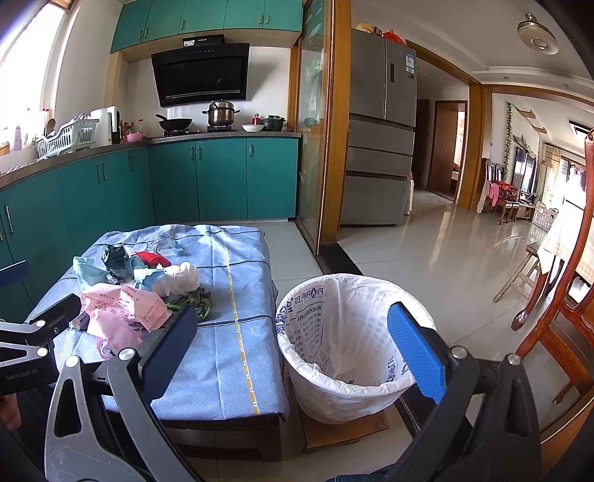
Input: Depth of the grey fridge seen at [379, 130] from the viewer?
(A) 0.86 meters
(B) 1.70 meters
(C) 0.22 meters
(D) 0.44 meters
Output: (B) 1.70 meters
Input: Distance of the white-lined trash bin seen at [345, 334] from the lens?
(A) 0.52 meters
(B) 0.76 meters
Output: (A) 0.52 meters
Input: I need to know which is nearer the camera, the spot at [249, 367] or the spot at [446, 370].
(A) the spot at [249, 367]
(B) the spot at [446, 370]
Output: (B) the spot at [446, 370]
Input: dist the spot at [150, 377] to the white-lined trash bin seen at [345, 334]?
(A) 0.06 meters
(B) 0.26 meters
(C) 0.52 meters
(D) 0.13 meters
Output: (C) 0.52 meters
Input: What's the depth to the spot at [458, 252]?
(A) 2.68 meters
(B) 0.73 meters
(C) 1.12 meters
(D) 1.73 meters
Output: (D) 1.73 meters
Input: If you measured straight from the grey fridge seen at [379, 130] to the spot at [446, 370] with a ruler, what would you get?
(A) 4.11 meters
(B) 2.04 meters
Output: (B) 2.04 meters
Input: the camera and the spot at [150, 377] more than 0.03 meters apart?
(A) Yes
(B) No
Output: (A) Yes
Input: Which of the spot at [382, 263] and the spot at [420, 202] is at the front, depth-wise?
(A) the spot at [382, 263]
(B) the spot at [420, 202]
Output: (A) the spot at [382, 263]
